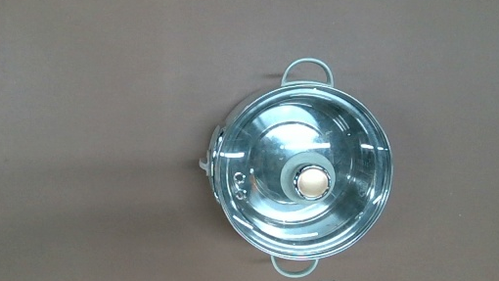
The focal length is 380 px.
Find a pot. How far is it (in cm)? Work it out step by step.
Position in the image: (298, 166)
Edge pixels: (232, 223), (371, 115)
Size in pixels = √((371 - 232)² + (223 - 115)²) = 176 px
Actual size ≈ 23.6 cm
Distance = focal length × actual size / size in pixels = 380 × 23.6 / 176 = 51.0 cm
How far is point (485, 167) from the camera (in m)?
0.650
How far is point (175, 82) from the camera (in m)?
0.623
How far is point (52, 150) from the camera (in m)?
0.632
